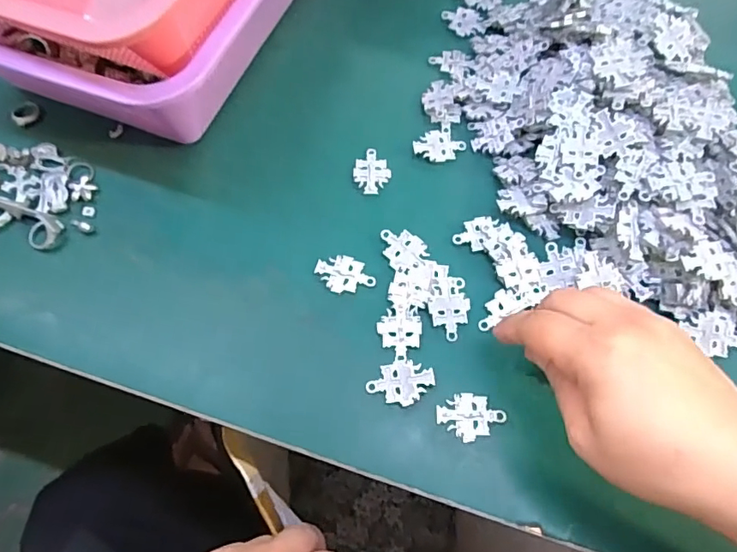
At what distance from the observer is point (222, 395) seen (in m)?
0.286

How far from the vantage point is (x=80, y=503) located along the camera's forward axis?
45.4cm

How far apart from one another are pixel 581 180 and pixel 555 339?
0.137 meters

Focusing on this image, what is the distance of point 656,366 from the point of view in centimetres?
20.3

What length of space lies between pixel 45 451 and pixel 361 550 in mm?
732

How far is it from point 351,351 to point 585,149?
196 mm

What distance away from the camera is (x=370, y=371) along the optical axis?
0.962 feet

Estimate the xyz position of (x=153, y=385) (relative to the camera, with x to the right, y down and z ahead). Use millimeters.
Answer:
(-123, 62, 287)

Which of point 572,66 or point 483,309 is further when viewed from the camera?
point 572,66

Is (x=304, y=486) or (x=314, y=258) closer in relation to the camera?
(x=314, y=258)

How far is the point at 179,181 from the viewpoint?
354mm

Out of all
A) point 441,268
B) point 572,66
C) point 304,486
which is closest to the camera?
point 441,268

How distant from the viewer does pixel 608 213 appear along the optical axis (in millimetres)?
313

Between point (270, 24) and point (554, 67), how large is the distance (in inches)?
8.79

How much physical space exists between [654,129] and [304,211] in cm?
23.4

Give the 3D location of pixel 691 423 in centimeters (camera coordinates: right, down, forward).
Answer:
(12.3, 5.6, 19.1)

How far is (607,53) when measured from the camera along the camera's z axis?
13.27 inches

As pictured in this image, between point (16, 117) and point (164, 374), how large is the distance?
23.6 centimetres

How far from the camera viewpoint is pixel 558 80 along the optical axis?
34.8cm

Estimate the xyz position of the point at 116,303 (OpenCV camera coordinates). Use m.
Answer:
(-0.156, 0.017, 0.311)

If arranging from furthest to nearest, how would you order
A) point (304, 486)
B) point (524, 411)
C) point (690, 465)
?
1. point (304, 486)
2. point (524, 411)
3. point (690, 465)

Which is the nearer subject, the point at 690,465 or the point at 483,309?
the point at 690,465

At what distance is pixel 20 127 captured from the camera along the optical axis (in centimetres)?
37.1
